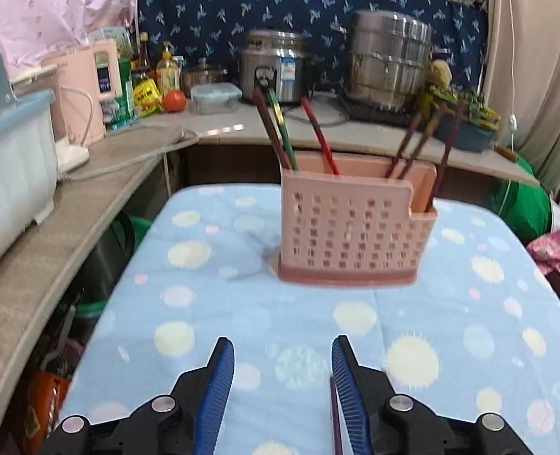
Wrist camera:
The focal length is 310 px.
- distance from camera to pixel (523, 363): 26.9 cm
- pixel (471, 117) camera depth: 73.4 cm
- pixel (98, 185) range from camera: 45.8 cm
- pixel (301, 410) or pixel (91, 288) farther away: Pixel (91, 288)
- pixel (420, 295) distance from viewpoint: 36.8 cm
